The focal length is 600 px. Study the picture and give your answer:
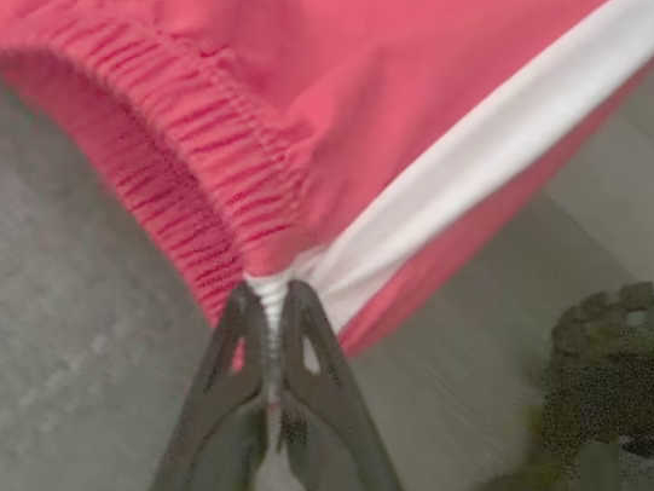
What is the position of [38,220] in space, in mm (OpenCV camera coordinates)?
(-66, -5, 130)

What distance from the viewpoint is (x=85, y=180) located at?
13.6 cm

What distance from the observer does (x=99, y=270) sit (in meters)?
0.135

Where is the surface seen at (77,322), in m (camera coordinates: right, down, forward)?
(-0.056, 0.018, 0.131)

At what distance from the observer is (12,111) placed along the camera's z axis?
132mm

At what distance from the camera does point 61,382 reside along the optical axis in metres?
0.128

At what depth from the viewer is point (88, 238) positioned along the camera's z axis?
0.440 feet

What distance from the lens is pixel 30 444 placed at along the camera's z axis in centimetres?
12.4

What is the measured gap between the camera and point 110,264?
0.136 meters

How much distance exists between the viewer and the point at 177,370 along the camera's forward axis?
14.2 cm

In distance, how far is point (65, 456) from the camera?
0.420 feet
